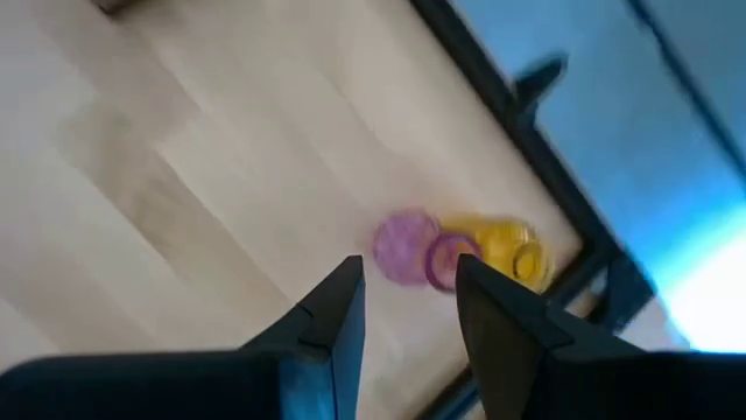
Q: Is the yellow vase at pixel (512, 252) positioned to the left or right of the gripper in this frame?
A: right
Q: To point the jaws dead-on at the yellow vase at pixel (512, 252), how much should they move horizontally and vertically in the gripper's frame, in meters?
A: right 0.086 meters; down 0.063 meters
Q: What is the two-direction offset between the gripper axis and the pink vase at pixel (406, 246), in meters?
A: right 0.017 meters; down 0.084 meters
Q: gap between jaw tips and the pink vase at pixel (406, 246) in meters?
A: 0.212 meters
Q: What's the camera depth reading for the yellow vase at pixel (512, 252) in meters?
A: 0.263 meters
